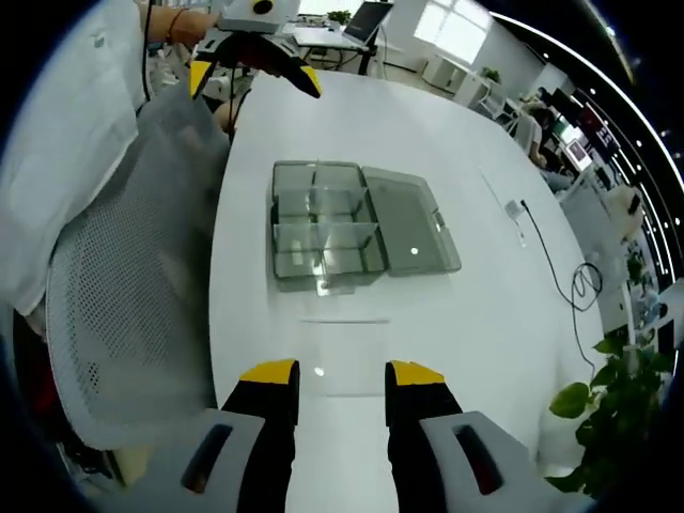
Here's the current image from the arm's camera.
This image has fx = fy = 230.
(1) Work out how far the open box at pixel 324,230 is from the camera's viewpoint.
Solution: about 240 mm
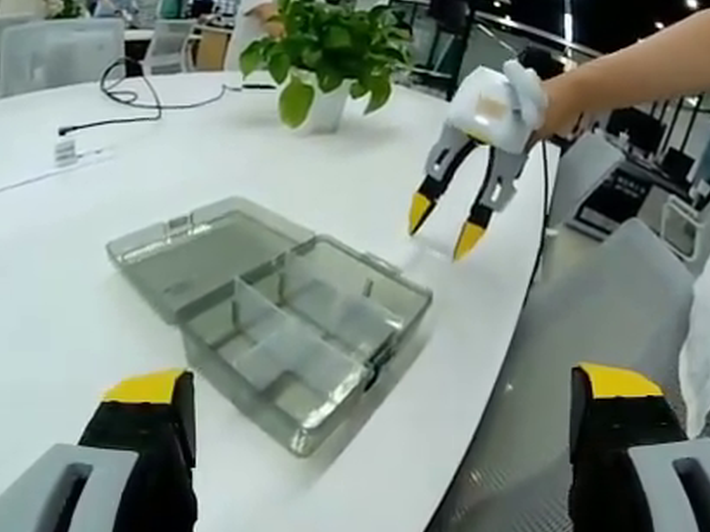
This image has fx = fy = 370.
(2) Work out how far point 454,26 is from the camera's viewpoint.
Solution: about 1744 mm
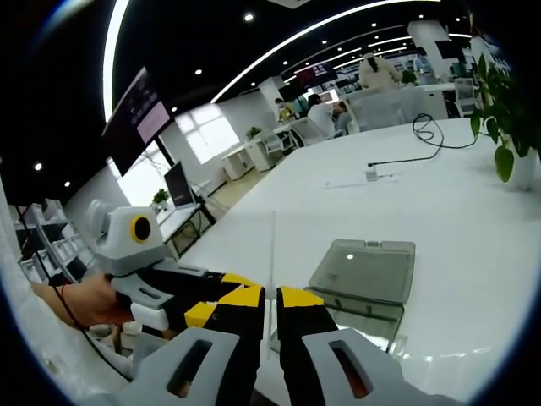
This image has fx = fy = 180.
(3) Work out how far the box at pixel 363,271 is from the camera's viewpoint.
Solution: about 253 mm
